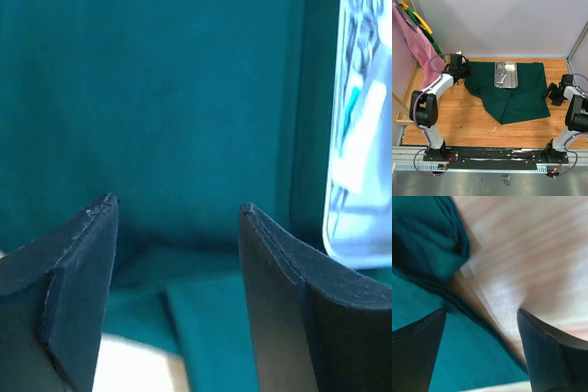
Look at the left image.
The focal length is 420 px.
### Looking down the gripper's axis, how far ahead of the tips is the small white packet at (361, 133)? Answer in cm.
Approximately 15.4 centimetres.

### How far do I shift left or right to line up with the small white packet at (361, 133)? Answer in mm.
146 millimetres to the right.

